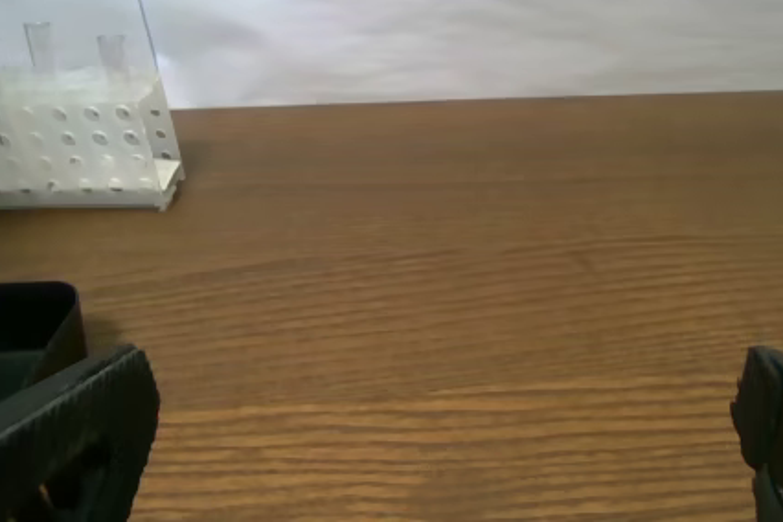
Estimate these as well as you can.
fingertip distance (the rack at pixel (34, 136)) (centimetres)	44
